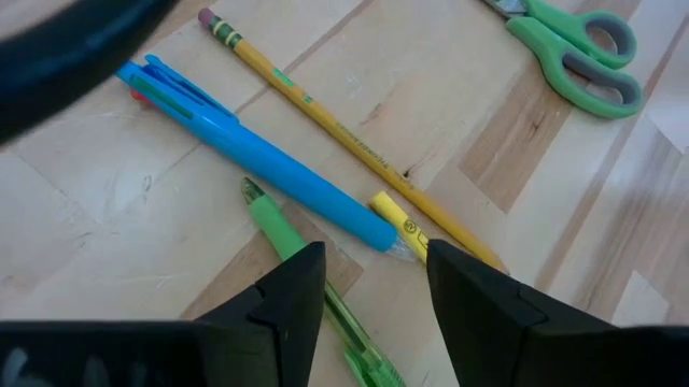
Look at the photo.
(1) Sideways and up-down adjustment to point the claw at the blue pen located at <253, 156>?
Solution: Left by 4.9 cm, up by 2.2 cm
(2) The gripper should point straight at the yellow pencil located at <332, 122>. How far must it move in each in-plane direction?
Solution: Left by 1.7 cm, up by 3.3 cm
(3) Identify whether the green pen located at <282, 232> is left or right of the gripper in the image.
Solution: Left
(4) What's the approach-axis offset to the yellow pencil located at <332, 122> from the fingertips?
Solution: 6.9 cm
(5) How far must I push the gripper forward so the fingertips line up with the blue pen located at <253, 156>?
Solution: 4.3 cm
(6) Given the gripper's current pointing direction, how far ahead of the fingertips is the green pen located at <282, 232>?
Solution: 3.2 cm
